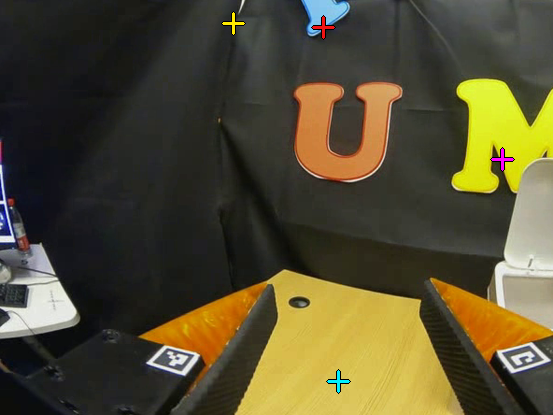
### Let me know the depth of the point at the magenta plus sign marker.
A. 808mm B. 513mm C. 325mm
B. 513mm

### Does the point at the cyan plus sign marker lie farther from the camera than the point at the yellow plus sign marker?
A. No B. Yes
A. No

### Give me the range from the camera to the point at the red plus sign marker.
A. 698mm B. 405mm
A. 698mm

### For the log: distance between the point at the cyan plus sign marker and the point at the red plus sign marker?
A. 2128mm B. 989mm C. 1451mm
B. 989mm

